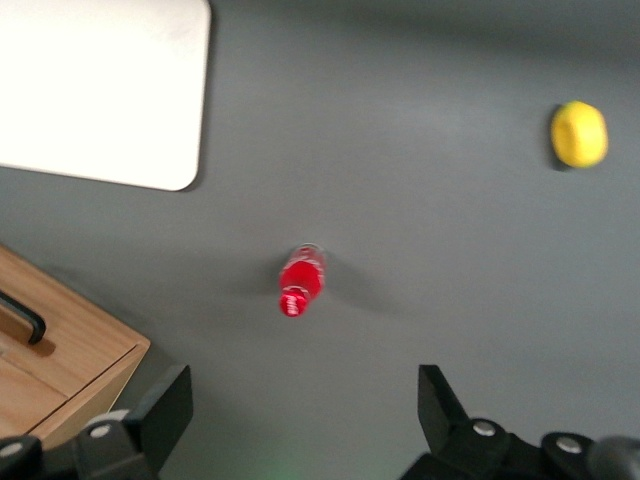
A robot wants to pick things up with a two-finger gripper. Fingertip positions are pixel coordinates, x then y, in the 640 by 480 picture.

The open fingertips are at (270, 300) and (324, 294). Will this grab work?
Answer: Yes

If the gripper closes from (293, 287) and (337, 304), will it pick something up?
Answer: No

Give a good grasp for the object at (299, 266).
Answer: [[275, 281], [320, 295]]

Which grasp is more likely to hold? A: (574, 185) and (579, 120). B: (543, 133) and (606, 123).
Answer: B

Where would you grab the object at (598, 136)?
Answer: [[541, 140], [609, 129]]

